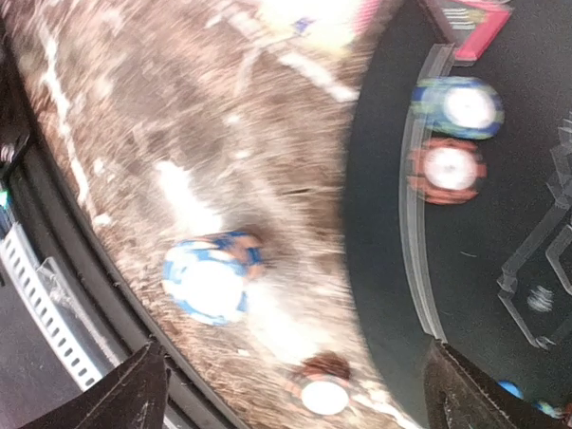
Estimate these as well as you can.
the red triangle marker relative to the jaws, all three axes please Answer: 0.125 m right, 0.125 m up and 0.164 m forward
